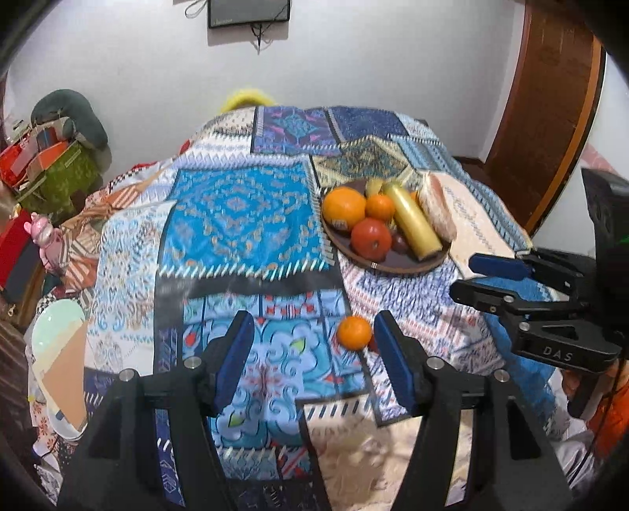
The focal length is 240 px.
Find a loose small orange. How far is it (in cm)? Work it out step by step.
Pixel: (354, 332)
Endpoints: (346, 348), (362, 317)
Size in the image = sqrt((362 - 346)**2 + (348 - 317)**2) = 35 px
Physical size ~ 3.3 cm
Distance = focal length * physical size / size in the image = 240 * 3.3 / 35 = 22.6 cm
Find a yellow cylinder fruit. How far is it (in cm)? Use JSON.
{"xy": [416, 222], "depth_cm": 28.2}
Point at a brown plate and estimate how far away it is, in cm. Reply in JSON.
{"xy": [409, 268], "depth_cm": 28.3}
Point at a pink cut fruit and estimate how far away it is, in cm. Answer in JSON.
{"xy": [436, 210], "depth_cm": 27.1}
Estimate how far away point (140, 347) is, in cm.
20.5
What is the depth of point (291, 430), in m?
0.159
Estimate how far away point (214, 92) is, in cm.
99.1
